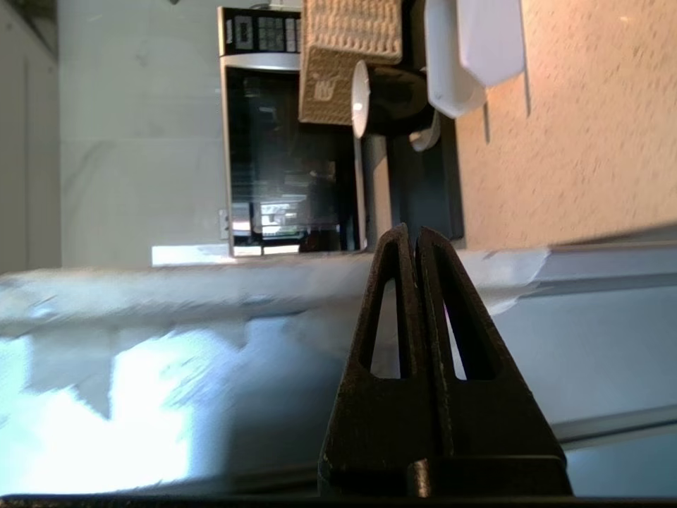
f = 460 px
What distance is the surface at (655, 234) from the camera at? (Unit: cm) Around 27.5 centimeters.
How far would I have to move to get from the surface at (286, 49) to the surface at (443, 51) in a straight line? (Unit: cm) Estimated: 66.4 centimeters.
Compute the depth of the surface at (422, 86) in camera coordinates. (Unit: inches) Looks like 22.2 inches.
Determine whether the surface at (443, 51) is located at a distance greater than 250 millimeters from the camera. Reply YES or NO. YES
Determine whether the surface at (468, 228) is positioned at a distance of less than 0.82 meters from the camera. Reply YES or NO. YES
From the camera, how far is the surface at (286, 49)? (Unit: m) The depth is 0.999 meters.
